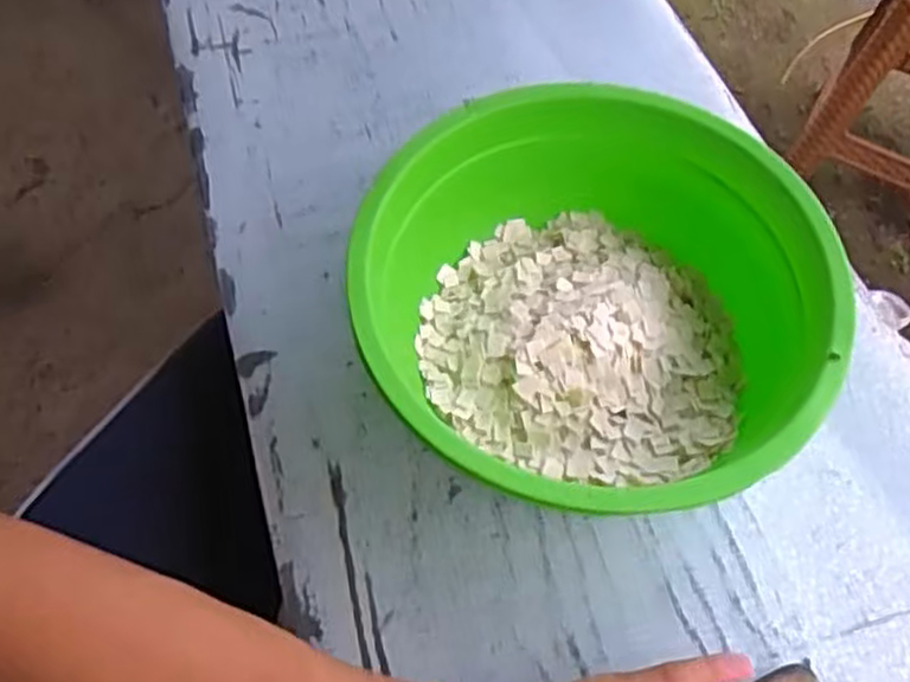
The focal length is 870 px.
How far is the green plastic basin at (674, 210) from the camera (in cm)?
49.6
